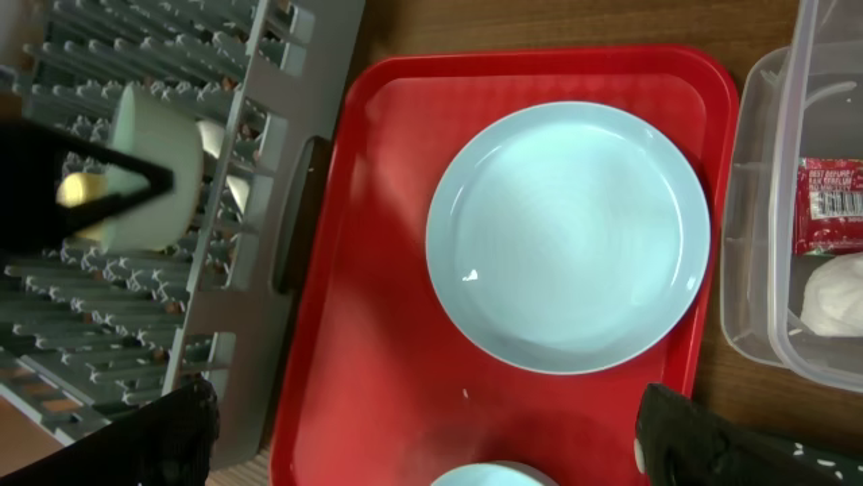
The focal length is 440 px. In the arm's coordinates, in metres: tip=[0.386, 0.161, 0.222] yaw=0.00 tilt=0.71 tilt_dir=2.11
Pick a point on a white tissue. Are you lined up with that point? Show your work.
White tissue: at (831, 316)
Going straight down, the gripper lands at: (562, 344)
Error right in the picture ≈ 0.135 m
Error up in the picture ≈ 0.019 m
Picture right, in the arm's axes = (cos(yaw), sin(yaw)) = (cos(0.00), sin(0.00)) = (1.000, 0.000)
Picture up, in the arm's axes = (-sin(yaw), cos(yaw)) = (0.000, 1.000)
Move = error right × picture right + error up × picture up = 0.135 × (1.000, 0.000) + 0.019 × (0.000, 1.000) = (0.135, 0.019) m
Target = tip + move = (0.386, 0.161) + (0.135, 0.019) = (0.521, 0.180) m
Length of the move = √(0.135² + 0.019²) = 0.136 m
Lined up (within 0.02 m)? 0.136 ≥ 0.02, so no
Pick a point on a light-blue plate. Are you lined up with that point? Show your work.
Light-blue plate: at (568, 230)
Going straight down, the gripper lands at: (562, 344)
Error right in the picture ≈ 0.006 m
Error up in the picture ≈ 0.078 m
Picture right, in the arm's axes = (cos(yaw), sin(yaw)) = (cos(0.00), sin(0.00)) = (1.000, 0.000)
Picture up, in the arm's axes = (-sin(yaw), cos(yaw)) = (0.000, 1.000)
Move = error right × picture right + error up × picture up = 0.006 × (1.000, 0.000) + 0.078 × (0.000, 1.000) = (0.006, 0.078) m
Target = tip + move = (0.386, 0.161) + (0.006, 0.078) = (0.392, 0.239) m
Length of the move = √(0.006² + 0.078²) = 0.078 m
Lined up (within 0.02 m)? 0.078 ≥ 0.02, so no
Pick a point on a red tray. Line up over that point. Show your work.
Red tray: at (406, 407)
Going straight down, the gripper lands at: (562, 344)
Error right in the picture ≈ -0.122 m
Error up in the picture ≈ -0.053 m
Picture right, in the arm's axes = (cos(yaw), sin(yaw)) = (cos(0.00), sin(0.00)) = (1.000, 0.000)
Picture up, in the arm's axes = (-sin(yaw), cos(yaw)) = (0.000, 1.000)
Move = error right × picture right + error up × picture up = -0.122 × (1.000, 0.000) + (-0.053) × (0.000, 1.000) = (-0.122, -0.053) m
Target = tip + move = (0.386, 0.161) + (-0.122, -0.053) = (0.264, 0.108) m
Length of the move = √((-0.122)² + (-0.053)²) = 0.133 m
Lined up before the move (within 0.02 m)? 0.133 ≥ 0.02, so no
